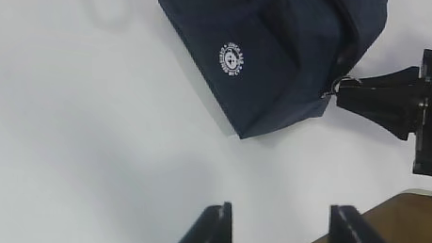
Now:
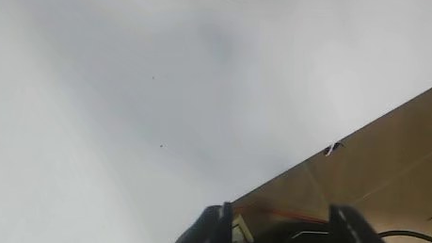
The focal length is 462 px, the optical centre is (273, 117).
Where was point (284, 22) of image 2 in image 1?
[252, 152]
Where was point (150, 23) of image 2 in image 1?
[147, 156]
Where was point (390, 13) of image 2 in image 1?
[338, 144]
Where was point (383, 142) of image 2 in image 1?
out of view
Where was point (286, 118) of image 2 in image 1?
[252, 229]
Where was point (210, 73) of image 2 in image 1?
[191, 194]
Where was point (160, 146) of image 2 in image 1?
out of view
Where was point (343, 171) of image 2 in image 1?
out of view
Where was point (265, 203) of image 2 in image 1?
out of view
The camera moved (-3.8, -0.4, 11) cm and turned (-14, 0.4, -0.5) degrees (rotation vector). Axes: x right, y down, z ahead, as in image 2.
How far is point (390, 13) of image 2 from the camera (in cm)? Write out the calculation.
In image 1: (338, 144)
Lens distortion: small
Without the rotation = (338, 144) rotated by (14, -0.4, 0.5) degrees = (336, 31)
Disparity in x = 336 - 390 = -54 px
Pixels from centre = 336 - 273 = 63 px
Depth = (focal length * move right - pixels from centre * move ahead) / disparity = (462 * (-3.8) - 63 * 11) / (-54) = (-1755.6 - 693) / (-54) = -2448.6 / (-54) = 45.3 cm
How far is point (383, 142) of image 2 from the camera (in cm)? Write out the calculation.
In image 1: out of view, so can't triangulate
Depth ≈ 153.7 cm
